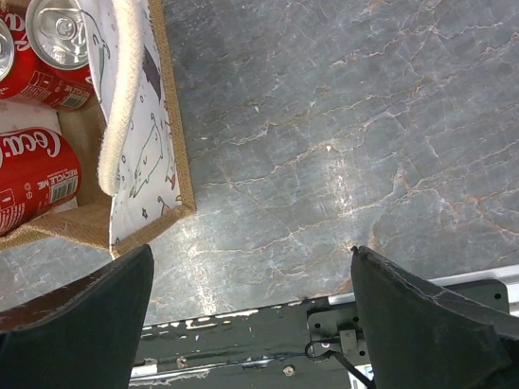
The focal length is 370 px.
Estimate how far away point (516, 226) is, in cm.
35.8
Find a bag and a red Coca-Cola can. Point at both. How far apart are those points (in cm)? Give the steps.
Bag: pixel (100, 216), depth: about 27.7 cm
Red Coca-Cola can: pixel (12, 176), depth: about 23.7 cm
Gap in the image plane: about 4.8 cm
Depth gap = 27.7 - 23.7 = 4.0 cm
Straight-line distance = sqrt(gap in the image plane^2 + depth gap^2) = sqrt(4.8^2 + 4.0^2) = 6.2 cm
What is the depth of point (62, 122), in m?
0.38
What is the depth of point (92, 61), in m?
0.21
